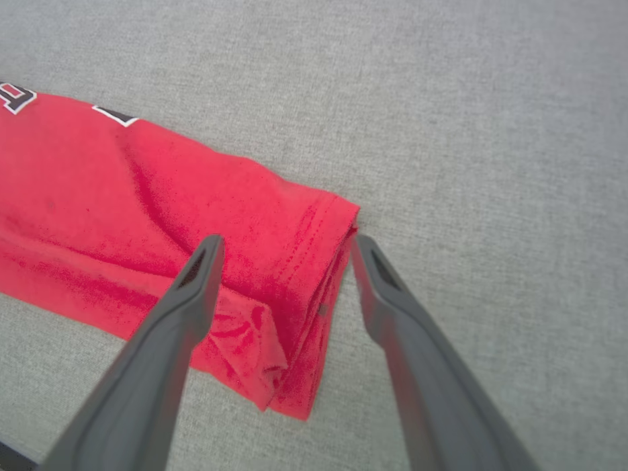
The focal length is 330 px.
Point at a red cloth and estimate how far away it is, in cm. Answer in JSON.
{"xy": [91, 201], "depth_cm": 18.3}
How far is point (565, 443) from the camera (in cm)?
13.2
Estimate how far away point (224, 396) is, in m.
0.16
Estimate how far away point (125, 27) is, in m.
0.25
